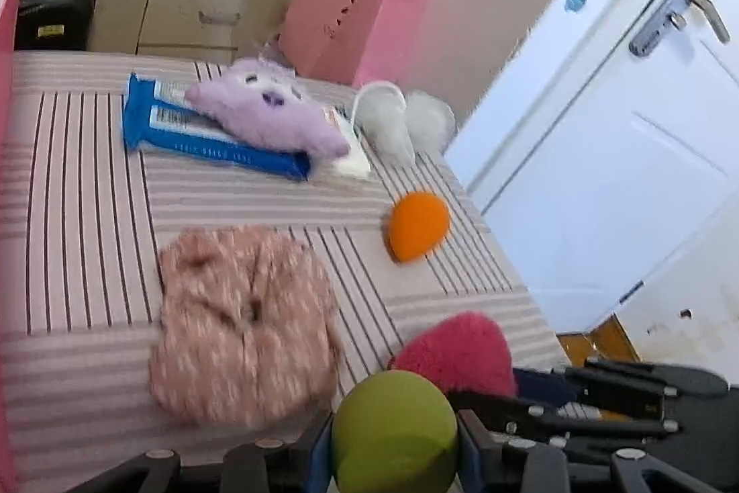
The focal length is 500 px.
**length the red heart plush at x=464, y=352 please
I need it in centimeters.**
Roughly 5.3 centimeters at its longest.

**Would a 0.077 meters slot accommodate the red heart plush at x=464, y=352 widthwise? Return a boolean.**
True

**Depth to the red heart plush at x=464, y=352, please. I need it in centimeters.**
24.2 centimeters or so.

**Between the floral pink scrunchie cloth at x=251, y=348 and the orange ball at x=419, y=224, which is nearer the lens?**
Looks like the floral pink scrunchie cloth.

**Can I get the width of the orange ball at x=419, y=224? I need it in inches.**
1.7 inches

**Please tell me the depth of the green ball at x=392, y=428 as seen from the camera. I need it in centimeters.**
12.5 centimeters, roughly.

